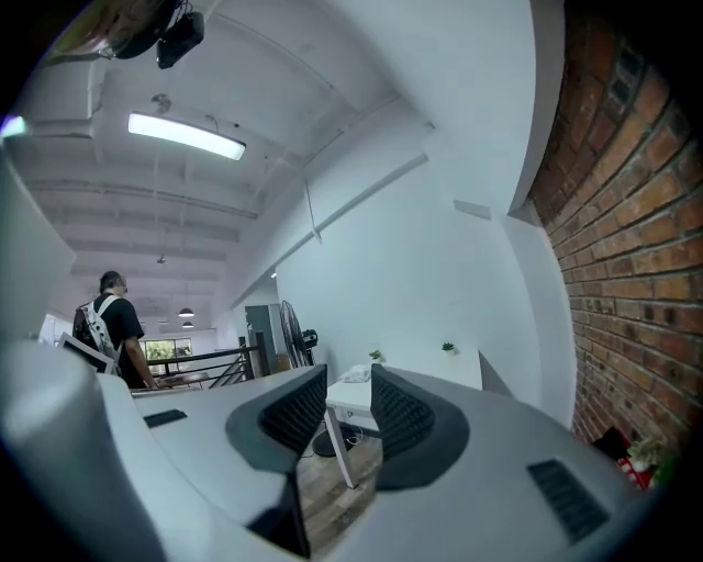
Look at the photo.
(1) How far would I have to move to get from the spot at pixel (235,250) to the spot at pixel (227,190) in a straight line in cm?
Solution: 186 centimetres
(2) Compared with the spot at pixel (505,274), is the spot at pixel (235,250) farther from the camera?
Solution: yes
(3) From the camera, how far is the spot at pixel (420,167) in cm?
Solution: 104 centimetres
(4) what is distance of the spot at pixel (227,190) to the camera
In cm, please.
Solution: 205 centimetres
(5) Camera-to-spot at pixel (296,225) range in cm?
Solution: 188 centimetres
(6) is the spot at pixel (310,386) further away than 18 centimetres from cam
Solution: no
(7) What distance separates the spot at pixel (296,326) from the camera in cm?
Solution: 136 centimetres
